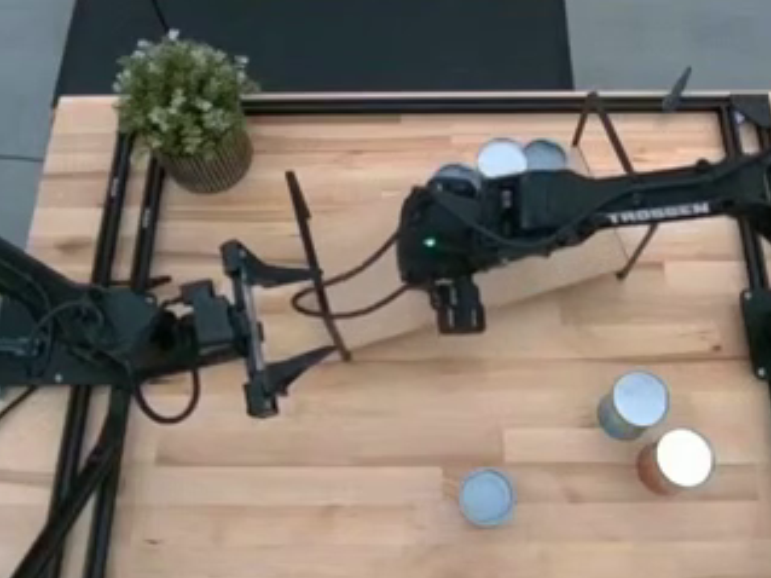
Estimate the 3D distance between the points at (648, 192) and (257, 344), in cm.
41.6
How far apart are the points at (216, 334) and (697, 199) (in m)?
0.455
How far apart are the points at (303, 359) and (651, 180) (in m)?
0.381
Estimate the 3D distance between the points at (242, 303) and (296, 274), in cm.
6.3
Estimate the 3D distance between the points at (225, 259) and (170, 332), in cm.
9.0
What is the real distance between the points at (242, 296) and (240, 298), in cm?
0.3
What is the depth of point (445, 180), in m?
0.893
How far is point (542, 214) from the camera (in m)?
0.721
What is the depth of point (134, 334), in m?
0.702
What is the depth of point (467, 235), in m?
0.763
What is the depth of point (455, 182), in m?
0.899
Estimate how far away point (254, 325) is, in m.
0.793
